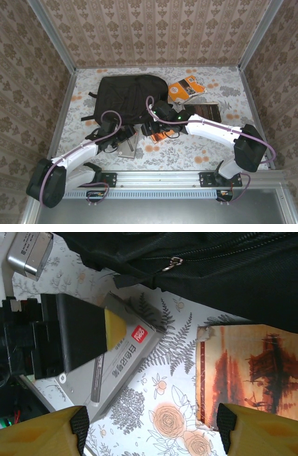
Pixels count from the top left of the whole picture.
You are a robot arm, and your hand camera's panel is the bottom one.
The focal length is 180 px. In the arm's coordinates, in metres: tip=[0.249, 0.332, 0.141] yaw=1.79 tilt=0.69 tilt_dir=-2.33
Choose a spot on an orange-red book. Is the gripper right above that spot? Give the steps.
Orange-red book: at (246, 372)
Spot straight below the gripper: (194, 389)
Offset right in the picture ~ 0.049 m
Offset up in the picture ~ 0.017 m
Picture right, in the arm's axes = (cos(yaw), sin(yaw)) = (cos(1.79), sin(1.79)) = (-0.217, 0.976)
Picture up, in the arm's axes = (-sin(yaw), cos(yaw)) = (-0.976, -0.217)
Move = offset right * picture right + offset up * picture up = 0.049 * (-0.217, 0.976) + 0.017 * (-0.976, -0.217) = (-0.027, 0.044) m
Goal = tip + move = (0.249, 0.332) + (-0.027, 0.044) = (0.222, 0.376) m
Length of the move = sqrt((-0.027)**2 + 0.044**2) = 0.052 m
Lined up (within 0.02 m)? 0.052 >= 0.02, so no
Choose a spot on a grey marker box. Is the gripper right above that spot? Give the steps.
Grey marker box: at (121, 358)
Spot straight below the gripper: (194, 389)
Offset right in the picture ~ -0.079 m
Offset up in the picture ~ 0.034 m
Picture right, in the arm's axes = (cos(yaw), sin(yaw)) = (cos(1.79), sin(1.79)) = (-0.217, 0.976)
Picture up, in the arm's axes = (-sin(yaw), cos(yaw)) = (-0.976, -0.217)
Move = offset right * picture right + offset up * picture up = -0.079 * (-0.217, 0.976) + 0.034 * (-0.976, -0.217) = (-0.016, -0.084) m
Goal = tip + move = (0.249, 0.332) + (-0.016, -0.084) = (0.233, 0.248) m
Length of the move = sqrt((-0.016)**2 + (-0.084)**2) = 0.086 m
Lined up (within 0.02 m)? 0.086 >= 0.02, so no
